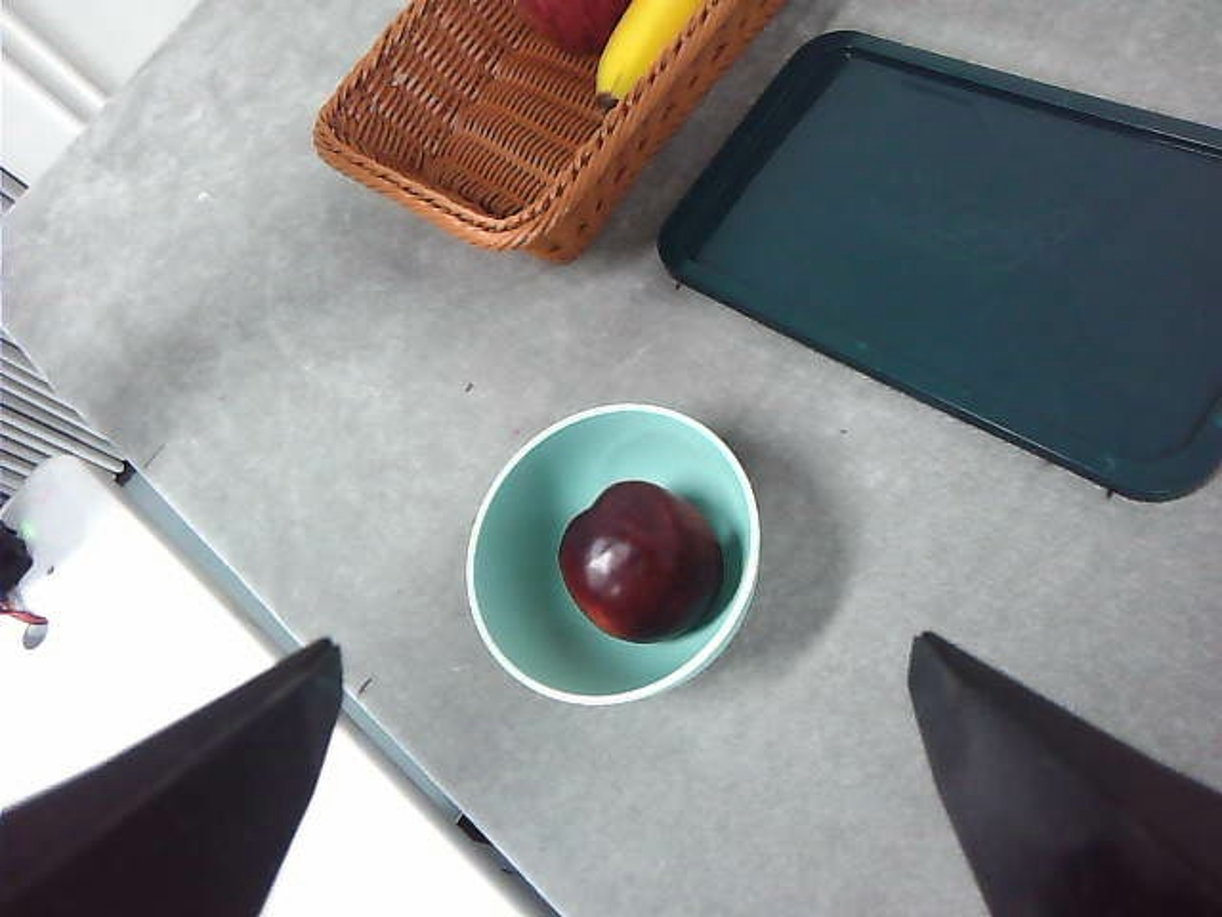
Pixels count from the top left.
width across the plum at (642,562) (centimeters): 6
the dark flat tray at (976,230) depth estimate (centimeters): 39
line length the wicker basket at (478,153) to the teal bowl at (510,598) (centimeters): 29
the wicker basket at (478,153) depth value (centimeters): 52
